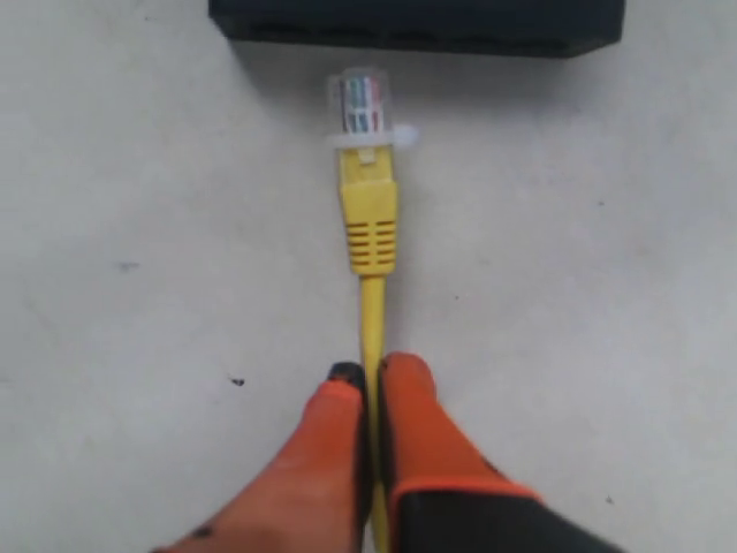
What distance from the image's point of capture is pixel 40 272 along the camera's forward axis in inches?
5.28

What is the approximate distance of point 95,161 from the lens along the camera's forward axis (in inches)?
5.17

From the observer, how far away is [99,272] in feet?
0.444

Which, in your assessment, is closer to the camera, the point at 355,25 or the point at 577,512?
the point at 355,25

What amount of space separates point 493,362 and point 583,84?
73mm

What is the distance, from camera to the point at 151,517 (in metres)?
0.147

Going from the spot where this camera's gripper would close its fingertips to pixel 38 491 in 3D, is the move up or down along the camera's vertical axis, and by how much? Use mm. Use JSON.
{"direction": "down", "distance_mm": 25}

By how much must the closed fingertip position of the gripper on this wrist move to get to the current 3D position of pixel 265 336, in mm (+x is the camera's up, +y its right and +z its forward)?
(13, -27, 22)

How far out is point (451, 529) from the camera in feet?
0.202

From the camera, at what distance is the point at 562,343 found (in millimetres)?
151

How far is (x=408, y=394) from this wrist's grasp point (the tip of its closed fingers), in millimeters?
24

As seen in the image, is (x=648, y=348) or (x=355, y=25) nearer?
(x=355, y=25)

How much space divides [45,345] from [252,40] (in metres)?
0.087

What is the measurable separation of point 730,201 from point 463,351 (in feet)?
0.262

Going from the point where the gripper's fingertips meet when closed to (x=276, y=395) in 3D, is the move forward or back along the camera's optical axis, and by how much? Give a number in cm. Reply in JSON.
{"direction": "forward", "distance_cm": 2.5}

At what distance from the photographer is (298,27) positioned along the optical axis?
0.373 ft

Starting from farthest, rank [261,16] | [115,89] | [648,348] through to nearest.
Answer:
1. [648,348]
2. [115,89]
3. [261,16]

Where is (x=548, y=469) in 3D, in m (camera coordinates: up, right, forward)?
(-0.059, 0.050, 0.157)

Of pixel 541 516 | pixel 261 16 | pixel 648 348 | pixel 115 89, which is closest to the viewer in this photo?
pixel 541 516

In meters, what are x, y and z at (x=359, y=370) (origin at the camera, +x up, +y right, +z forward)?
(-0.023, -0.001, 0.111)

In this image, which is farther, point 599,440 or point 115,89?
point 599,440

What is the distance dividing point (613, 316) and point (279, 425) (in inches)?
3.62

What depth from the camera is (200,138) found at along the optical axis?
0.133 metres

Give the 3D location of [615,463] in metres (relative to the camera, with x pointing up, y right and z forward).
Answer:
(-0.058, 0.069, 0.159)

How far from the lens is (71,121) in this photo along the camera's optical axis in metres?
0.130

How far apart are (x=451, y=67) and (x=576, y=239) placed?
5.4cm

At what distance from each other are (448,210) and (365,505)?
0.239 feet
